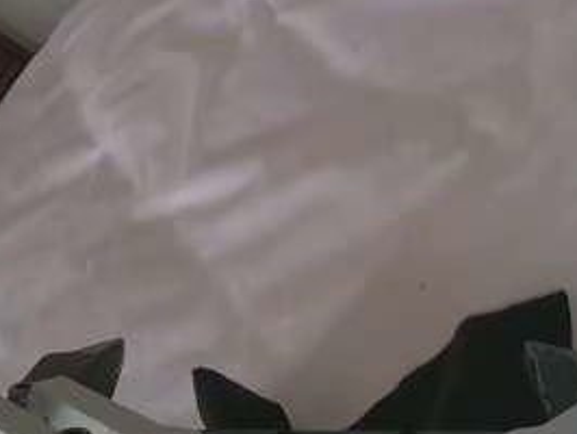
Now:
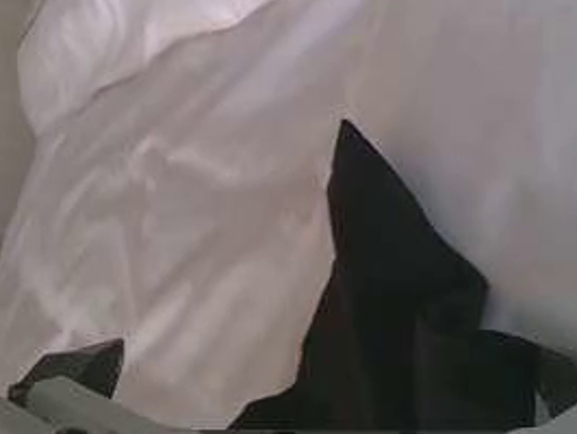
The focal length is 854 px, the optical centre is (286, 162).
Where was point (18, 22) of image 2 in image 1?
out of view
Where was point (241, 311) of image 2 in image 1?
[315, 220]
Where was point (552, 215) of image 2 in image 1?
out of view
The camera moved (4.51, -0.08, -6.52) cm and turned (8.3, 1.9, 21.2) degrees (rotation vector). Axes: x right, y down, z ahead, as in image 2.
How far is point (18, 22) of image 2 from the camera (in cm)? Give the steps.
In image 1: out of view, so can't triangulate
Depth by eye ≈ 340.3 cm
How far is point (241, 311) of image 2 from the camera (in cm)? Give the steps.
In image 1: (315, 220)
Lens distortion: small
Without the rotation = (315, 220) rotated by (-8.3, -1.9, -21.2) degrees = (330, 334)
Disparity in x = 330 − 241 = 89 px
Pixels from centre = 330 − 286 = 44 px
Depth = (focal length × move right − pixels from centre × move ahead) ÷ disparity = (854 × 4.51 − 44 × (-6.52)) ÷ 89 = (3851.54 − (-286.88)) ÷ 89 = 4138.42 ÷ 89 = 46.5 cm
